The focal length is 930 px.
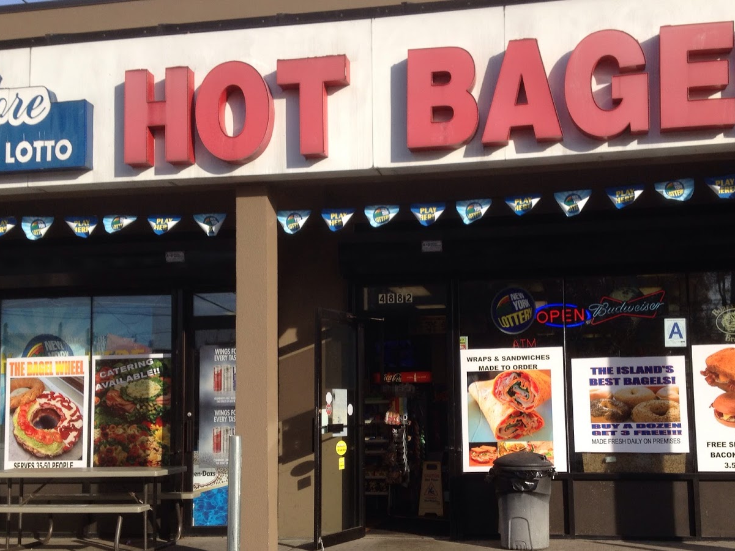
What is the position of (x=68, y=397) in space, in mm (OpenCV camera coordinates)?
(-3754, 1533, 11899)

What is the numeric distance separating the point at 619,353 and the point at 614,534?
6.51 feet

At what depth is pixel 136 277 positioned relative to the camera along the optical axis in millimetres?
11508

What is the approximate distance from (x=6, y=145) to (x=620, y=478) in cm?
731

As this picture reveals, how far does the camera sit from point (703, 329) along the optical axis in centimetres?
1018

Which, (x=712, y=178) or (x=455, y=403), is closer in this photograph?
(x=712, y=178)

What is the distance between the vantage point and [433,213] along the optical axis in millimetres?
9402

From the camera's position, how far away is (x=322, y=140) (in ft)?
28.2

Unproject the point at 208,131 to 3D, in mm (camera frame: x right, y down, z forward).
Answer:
(-1495, -1358, 8874)

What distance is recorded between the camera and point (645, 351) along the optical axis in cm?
1027

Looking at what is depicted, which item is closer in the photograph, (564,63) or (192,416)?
(564,63)

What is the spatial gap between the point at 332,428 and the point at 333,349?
0.88 meters

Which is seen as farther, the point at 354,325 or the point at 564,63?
the point at 354,325

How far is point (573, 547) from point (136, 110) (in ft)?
20.6

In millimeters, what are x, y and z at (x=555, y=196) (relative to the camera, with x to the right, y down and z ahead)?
(1833, -768, 9003)

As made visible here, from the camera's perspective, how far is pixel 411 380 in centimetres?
1267

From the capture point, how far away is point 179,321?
11534 mm

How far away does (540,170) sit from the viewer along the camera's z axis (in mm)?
8776

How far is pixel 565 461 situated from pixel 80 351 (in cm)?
616

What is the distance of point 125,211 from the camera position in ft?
37.4

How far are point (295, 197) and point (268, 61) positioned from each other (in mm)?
1561
